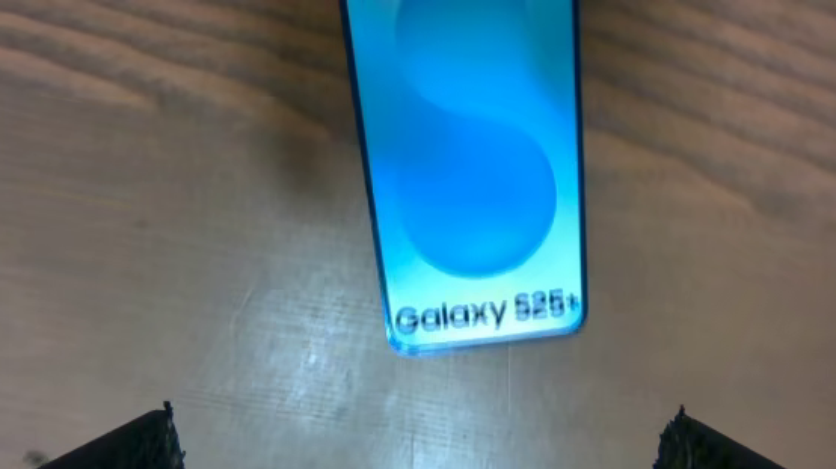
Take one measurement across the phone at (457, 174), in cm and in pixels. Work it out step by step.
Physical span ≈ 7.5 cm
Edges: (366, 177), (583, 171)
Span in pixels = √((583 − 366)² + (177 − 171)²) = 217 px
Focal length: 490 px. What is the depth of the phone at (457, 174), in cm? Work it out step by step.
Distance from the camera = focal length × physical span ÷ span in pixels = 490 × 7.5 ÷ 217 = 16.9 cm
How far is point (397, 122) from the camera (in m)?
0.161
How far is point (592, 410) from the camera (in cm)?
20.3
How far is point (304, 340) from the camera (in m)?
0.189
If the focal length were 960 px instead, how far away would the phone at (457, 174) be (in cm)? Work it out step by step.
Distance from the camera = focal length × physical span ÷ span in pixels = 960 × 7.5 ÷ 217 = 33.2 cm
